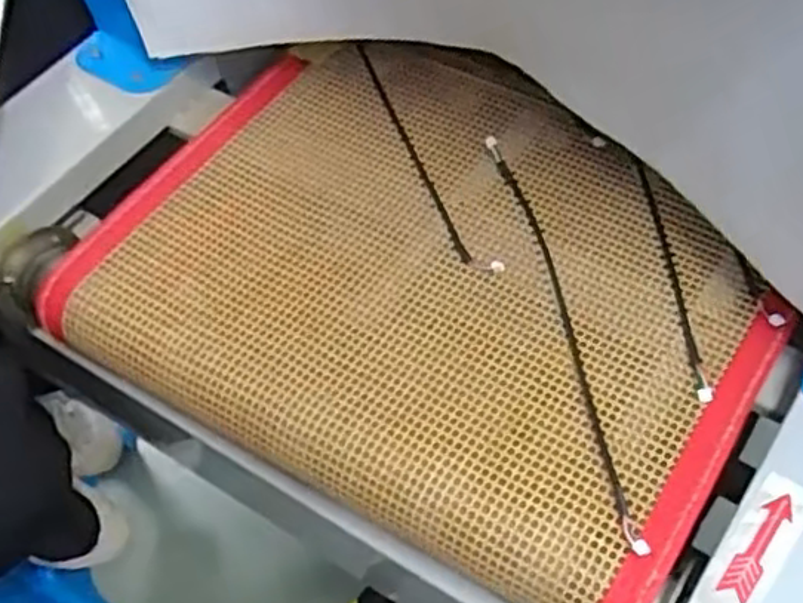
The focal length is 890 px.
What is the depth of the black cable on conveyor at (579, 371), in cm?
49.1
